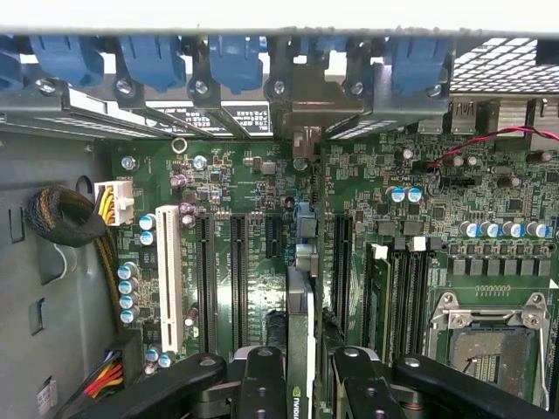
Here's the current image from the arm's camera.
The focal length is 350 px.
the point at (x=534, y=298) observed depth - 21 centimetres
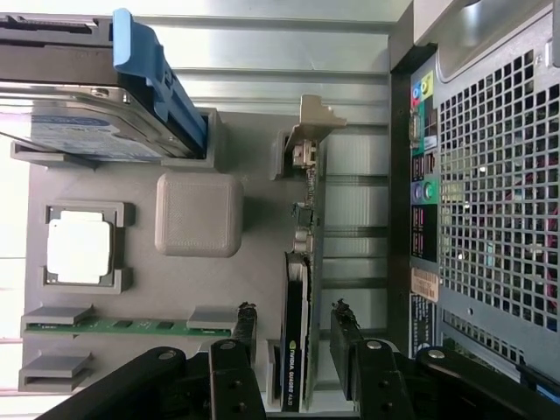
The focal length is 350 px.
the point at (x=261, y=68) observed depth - 26 centimetres
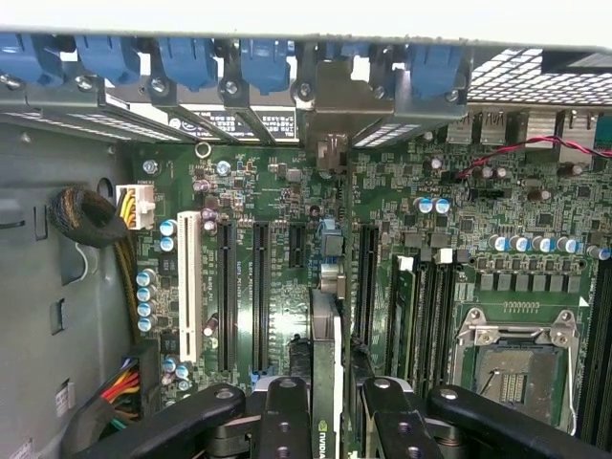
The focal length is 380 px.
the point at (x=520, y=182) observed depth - 21 centimetres
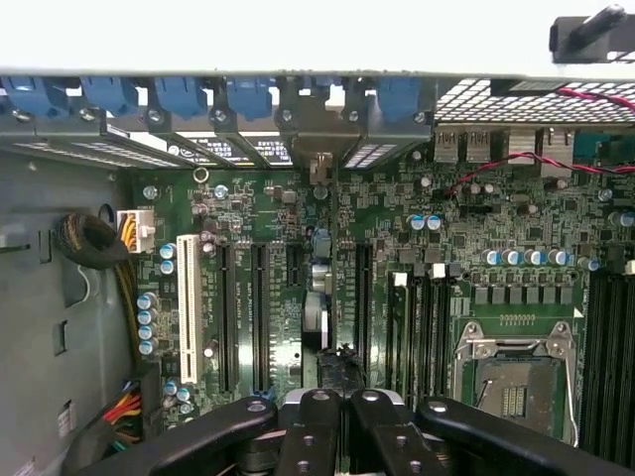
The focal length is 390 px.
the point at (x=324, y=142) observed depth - 13 centimetres
